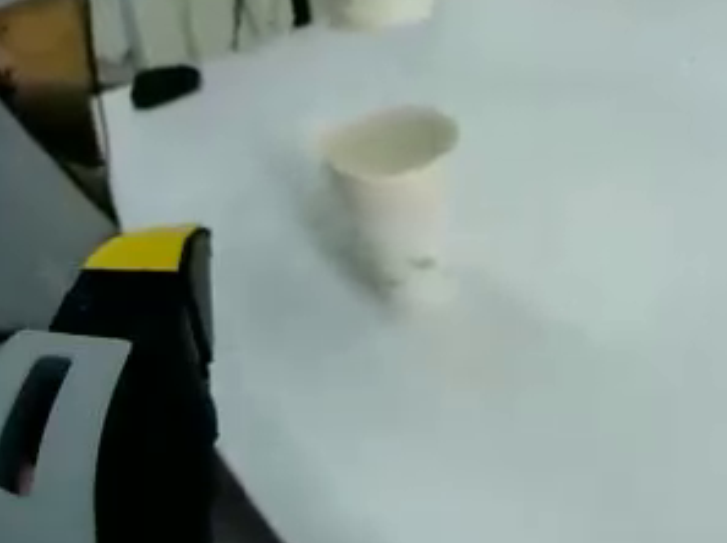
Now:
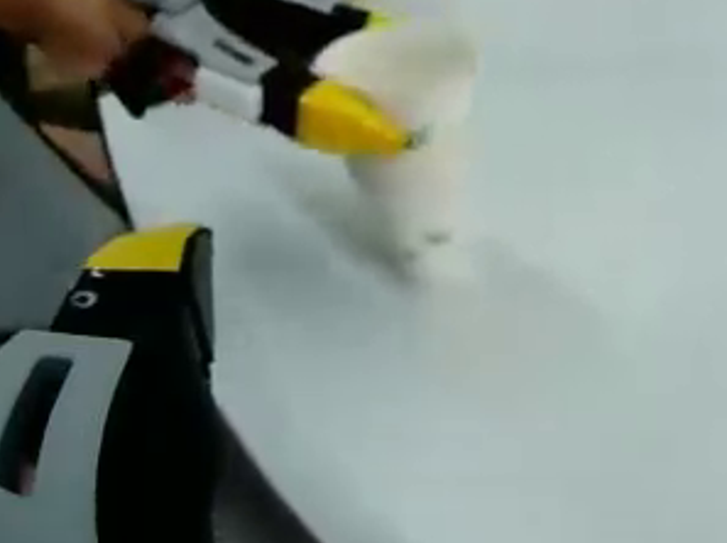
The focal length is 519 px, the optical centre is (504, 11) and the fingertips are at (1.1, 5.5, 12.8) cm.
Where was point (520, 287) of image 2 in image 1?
[510, 307]
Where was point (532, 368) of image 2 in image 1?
[514, 389]
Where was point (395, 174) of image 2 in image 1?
[381, 200]
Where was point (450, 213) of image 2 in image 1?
[436, 238]
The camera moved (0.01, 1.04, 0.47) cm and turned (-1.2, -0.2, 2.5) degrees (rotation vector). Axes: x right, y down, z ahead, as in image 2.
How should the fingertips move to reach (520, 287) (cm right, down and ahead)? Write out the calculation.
In image 1: (510, 307)
Lens distortion: too large to triangulate
Depth by eye ≈ 26.2 cm
Right of the camera ≈ 0.9 cm
Down from the camera ≈ 15.5 cm
Offset = (right, down, depth) − fingertips = (0.9, 15.5, 26.2) − (1.1, 5.5, 12.8) = (-0.2, 10.0, 13.4) cm
Between the fingers? no
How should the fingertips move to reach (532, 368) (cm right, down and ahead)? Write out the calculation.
In image 1: (514, 389)
Lens distortion: too large to triangulate
Depth by eye ≈ 20.9 cm
Right of the camera ≈ 1.4 cm
Down from the camera ≈ 17.4 cm
Offset = (right, down, depth) − fingertips = (1.4, 17.4, 20.9) − (1.1, 5.5, 12.8) = (0.3, 11.9, 8.1) cm
Between the fingers? no
